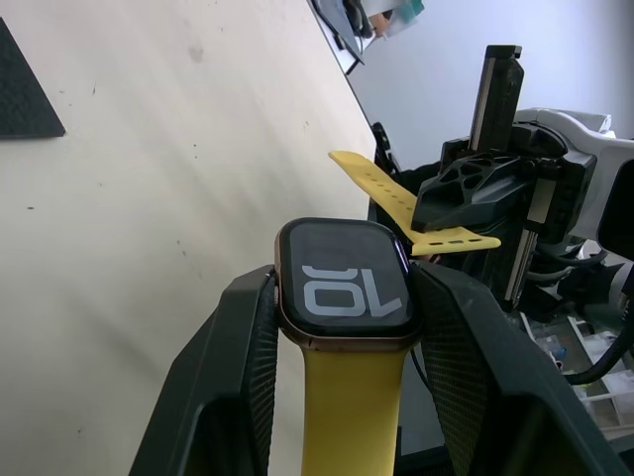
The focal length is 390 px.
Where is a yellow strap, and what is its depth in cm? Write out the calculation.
Position in the image: (353, 387)
Endpoints: (306, 413), (398, 413)
Size in the image = 398 - 306 = 92 px
True size ≈ 2.2 cm
Distance = focal length × true size / size in the image = 390 × 2.2 / 92 = 9.3 cm
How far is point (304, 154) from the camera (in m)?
0.322
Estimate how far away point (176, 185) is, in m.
0.176
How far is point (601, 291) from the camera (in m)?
0.315
